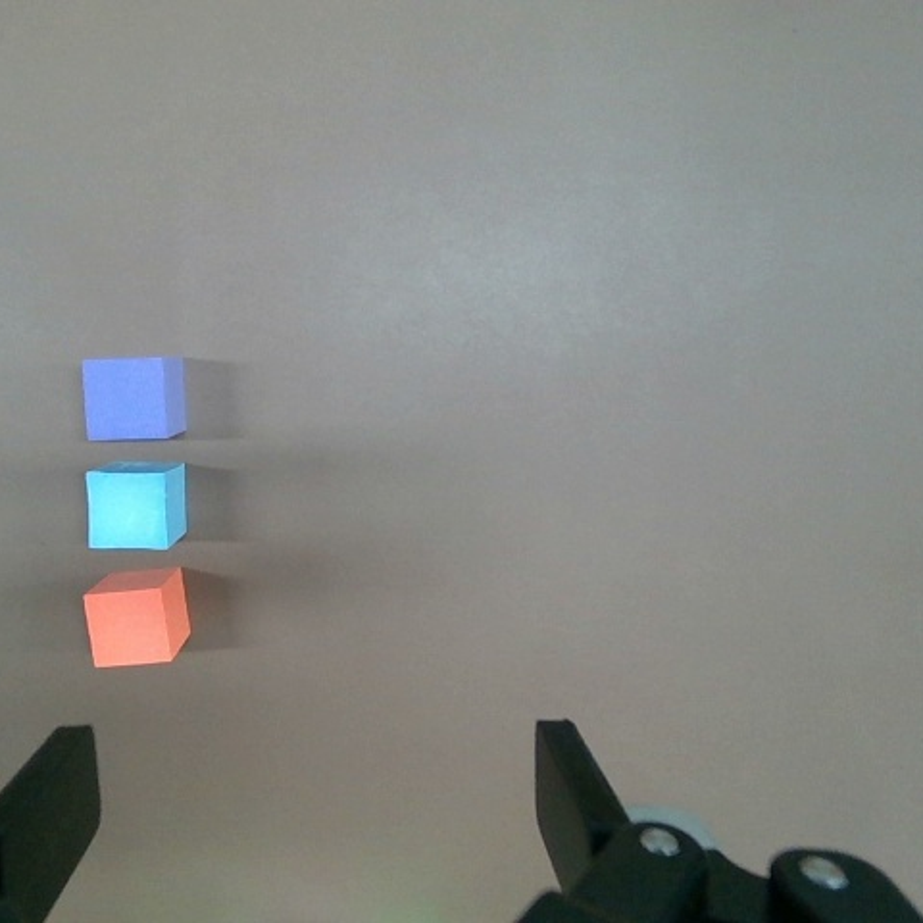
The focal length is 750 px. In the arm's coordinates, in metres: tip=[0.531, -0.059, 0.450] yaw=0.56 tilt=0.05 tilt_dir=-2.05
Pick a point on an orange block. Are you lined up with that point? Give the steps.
Orange block: at (137, 606)
Spot straight below the gripper: (371, 459)
Offset right in the image ≈ -0.181 m
Offset up in the image ≈ -0.104 m
Image right, in the arm's axes = (cos(yaw), sin(yaw)) = (cos(0.56), sin(0.56)) = (0.847, 0.531)
Image up, in the arm's axes = (-sin(yaw), cos(yaw)) = (-0.531, 0.847)
Move = offset right × image right + offset up × image up = -0.181 × (0.847, 0.531) + (-0.104) × (-0.531, 0.847) = (-0.098, -0.184) m
New position = tip + move = (0.531, -0.059) + (-0.098, -0.184) = (0.433, -0.243) m
Length of the move = √((-0.098)² + (-0.184)²) = 0.208 m
Lined up (within 0.02 m)? 0.208 ≥ 0.02, so no
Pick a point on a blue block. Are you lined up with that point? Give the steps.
Blue block: at (137, 498)
Spot straight below the gripper: (371, 459)
Offset right in the image ≈ -0.170 m
Offset up in the image ≈ -0.016 m
Image right, in the arm's axes = (cos(yaw), sin(yaw)) = (cos(0.56), sin(0.56)) = (0.847, 0.531)
Image up, in the arm's axes = (-sin(yaw), cos(yaw)) = (-0.531, 0.847)
Move = offset right × image right + offset up × image up = -0.170 × (0.847, 0.531) + (-0.016) × (-0.531, 0.847) = (-0.135, -0.104) m
New position = tip + move = (0.531, -0.059) + (-0.135, -0.104) = (0.396, -0.163) m
Length of the move = √((-0.135)² + (-0.104)²) = 0.170 m
Lined up (within 0.02 m)? 0.170 ≥ 0.02, so no
